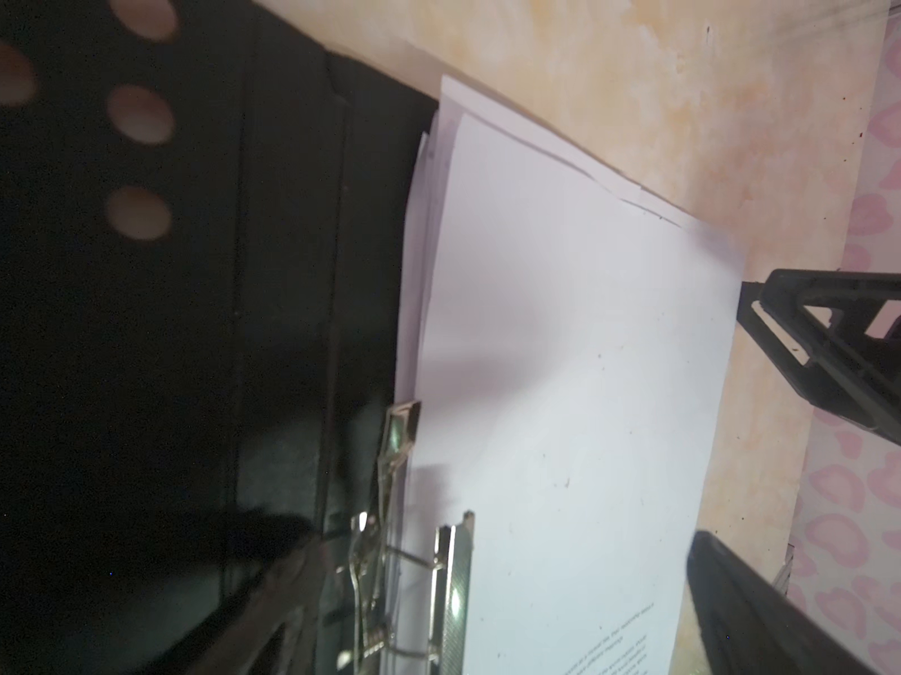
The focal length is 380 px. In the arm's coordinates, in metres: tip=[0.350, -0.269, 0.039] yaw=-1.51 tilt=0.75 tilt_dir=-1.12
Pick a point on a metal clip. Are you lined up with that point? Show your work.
Metal clip: at (448, 584)
Going straight down, the gripper lands at: (437, 500)
Error right in the picture ≈ 0.000 m
Error up in the picture ≈ -0.025 m
Picture right, in the arm's axes = (cos(yaw), sin(yaw)) = (cos(-1.51), sin(-1.51)) = (0.061, -0.998)
Picture up, in the arm's axes = (-sin(yaw), cos(yaw)) = (0.998, 0.061)
Move = error right * picture right + error up * picture up = 0.000 * (0.061, -0.998) + (-0.025) * (0.998, 0.061) = (-0.025, -0.002) m
New position = tip + move = (0.350, -0.269) + (-0.025, -0.002) = (0.325, -0.271) m
Distance to move = sqrt((-0.025)^2 + (-0.002)^2) = 0.025 m
Lined up (within 0.02 m)? 0.025 >= 0.02, so no
